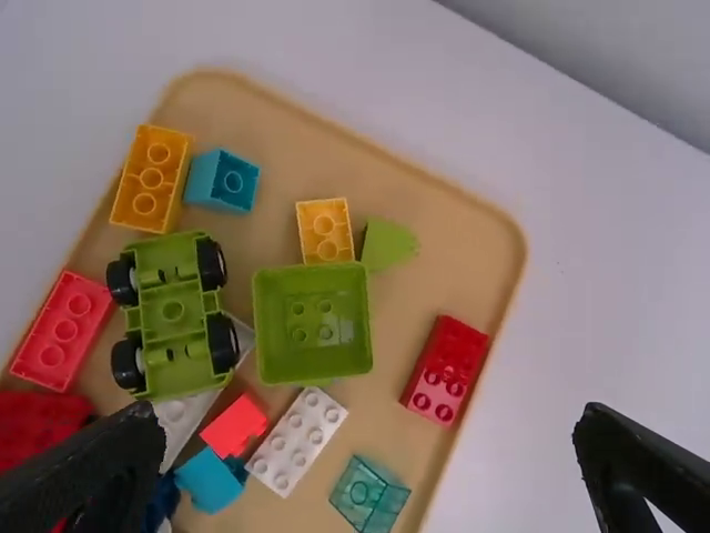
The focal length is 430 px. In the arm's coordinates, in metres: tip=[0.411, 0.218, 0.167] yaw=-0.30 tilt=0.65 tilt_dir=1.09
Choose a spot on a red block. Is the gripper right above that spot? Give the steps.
Red block: at (444, 371)
Where the gripper would land: (331, 382)
Offset right in the image ≈ 0.072 m
Offset up in the image ≈ 0.003 m
Image right, in the arm's axes = (cos(yaw), sin(yaw)) = (cos(-0.30), sin(-0.30)) = (0.955, -0.296)
Image up, in the arm's axes = (-sin(yaw), cos(yaw)) = (0.296, 0.955)
Move = offset right × image right + offset up × image up = 0.072 × (0.955, -0.296) + 0.003 × (0.296, 0.955) = (0.070, -0.018) m
Goal = tip + move = (0.411, 0.218) + (0.070, -0.018) = (0.481, 0.200) m
Distance to move = √(0.070² + (-0.018)²) = 0.072 m
Lined up (within 0.02 m)? 0.072 ≥ 0.02, so no
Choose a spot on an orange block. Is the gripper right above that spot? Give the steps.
Orange block: at (152, 178)
Where the gripper would land: (331, 382)
Offset right in the image ≈ -0.110 m
Offset up in the image ≈ 0.122 m
Image right, in the arm's axes = (cos(yaw), sin(yaw)) = (cos(-0.30), sin(-0.30)) = (0.955, -0.296)
Image up, in the arm's axes = (-sin(yaw), cos(yaw)) = (0.296, 0.955)
Move = offset right × image right + offset up × image up = -0.110 × (0.955, -0.296) + 0.122 × (0.296, 0.955) = (-0.069, 0.149) m
Goal = tip + move = (0.411, 0.218) + (-0.069, 0.149) = (0.342, 0.367) m
Distance to move = √((-0.069)² + 0.149²) = 0.164 m
Lined up (within 0.02 m)? 0.164 ≥ 0.02, so no
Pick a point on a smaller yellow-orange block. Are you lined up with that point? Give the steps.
Smaller yellow-orange block: at (326, 232)
Where the gripper would land: (331, 382)
Offset right in the image ≈ -0.003 m
Offset up in the image ≈ 0.090 m
Image right, in the arm's axes = (cos(yaw), sin(yaw)) = (cos(-0.30), sin(-0.30)) = (0.955, -0.296)
Image up, in the arm's axes = (-sin(yaw), cos(yaw)) = (0.296, 0.955)
Move = offset right × image right + offset up × image up = -0.003 × (0.955, -0.296) + 0.090 × (0.296, 0.955) = (0.024, 0.087) m
Goal = tip + move = (0.411, 0.218) + (0.024, 0.087) = (0.435, 0.305) m
Distance to move = √(0.024² + 0.087²) = 0.090 m
Lined up (within 0.02 m)? 0.090 ≥ 0.02, so no
